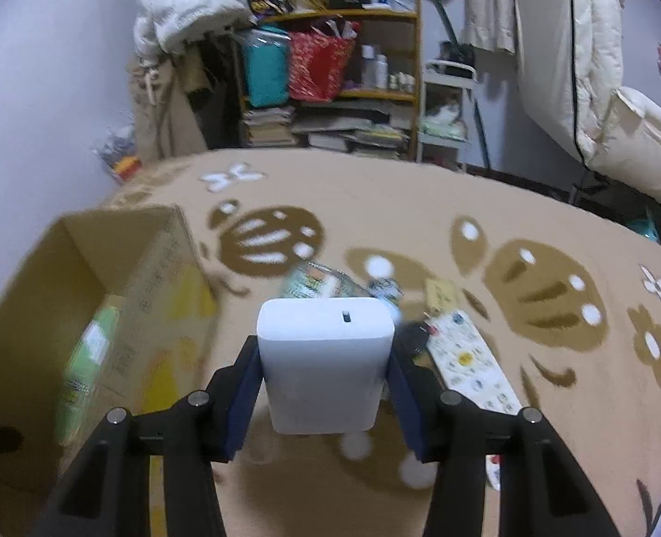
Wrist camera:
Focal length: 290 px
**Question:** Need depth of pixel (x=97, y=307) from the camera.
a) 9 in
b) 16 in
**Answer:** a) 9 in

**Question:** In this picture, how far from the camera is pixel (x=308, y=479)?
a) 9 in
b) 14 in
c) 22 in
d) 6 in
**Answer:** d) 6 in

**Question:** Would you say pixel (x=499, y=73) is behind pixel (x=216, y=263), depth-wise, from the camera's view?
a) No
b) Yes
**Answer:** b) Yes

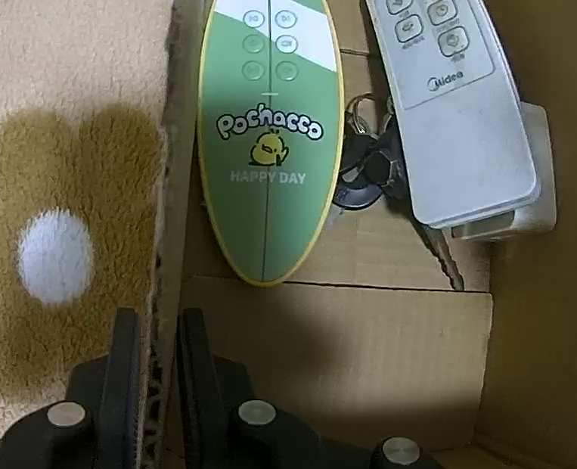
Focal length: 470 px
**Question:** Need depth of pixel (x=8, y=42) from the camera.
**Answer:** 7 in

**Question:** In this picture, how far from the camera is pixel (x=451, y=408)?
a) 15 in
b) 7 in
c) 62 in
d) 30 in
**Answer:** b) 7 in

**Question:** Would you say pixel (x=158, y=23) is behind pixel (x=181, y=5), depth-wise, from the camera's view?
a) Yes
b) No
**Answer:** a) Yes

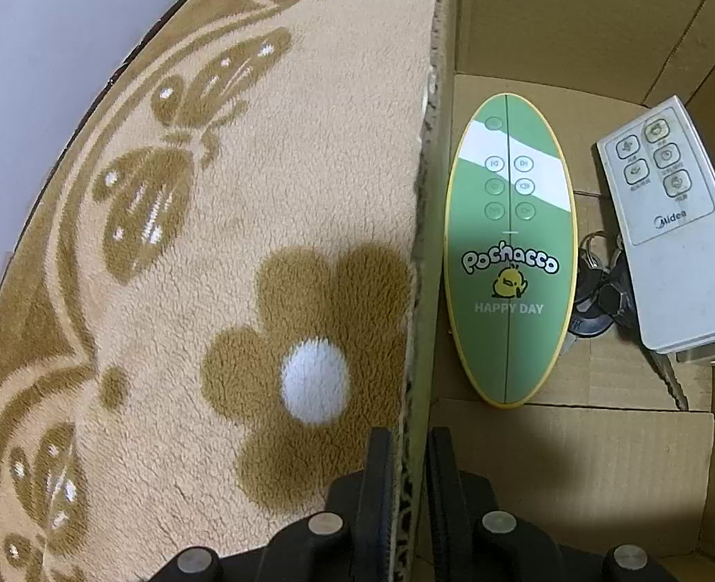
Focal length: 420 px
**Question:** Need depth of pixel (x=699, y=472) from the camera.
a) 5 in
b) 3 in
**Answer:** a) 5 in

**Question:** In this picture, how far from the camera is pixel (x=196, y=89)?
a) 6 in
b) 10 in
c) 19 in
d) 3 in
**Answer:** b) 10 in

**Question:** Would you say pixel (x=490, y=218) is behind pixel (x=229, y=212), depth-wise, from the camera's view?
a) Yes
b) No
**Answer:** b) No

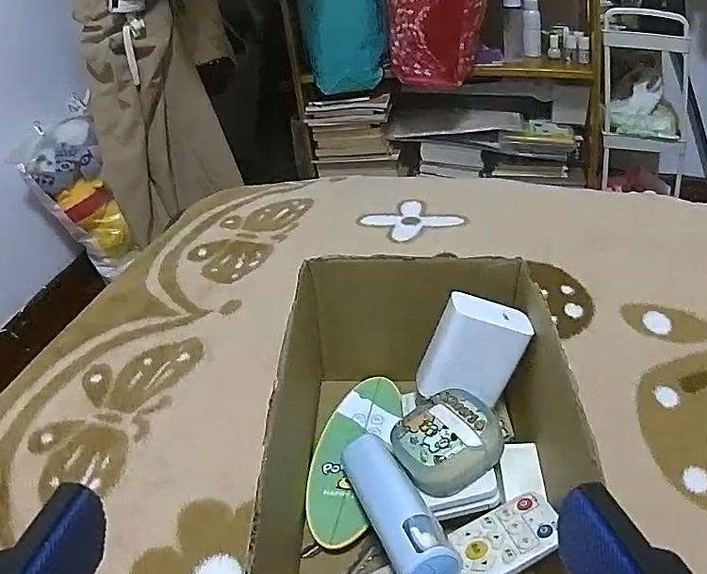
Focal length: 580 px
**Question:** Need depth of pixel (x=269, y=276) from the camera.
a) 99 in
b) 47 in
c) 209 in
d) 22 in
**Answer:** d) 22 in

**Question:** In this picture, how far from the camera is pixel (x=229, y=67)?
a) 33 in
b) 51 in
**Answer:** b) 51 in

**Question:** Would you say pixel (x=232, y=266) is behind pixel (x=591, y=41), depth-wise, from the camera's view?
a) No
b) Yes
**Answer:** a) No

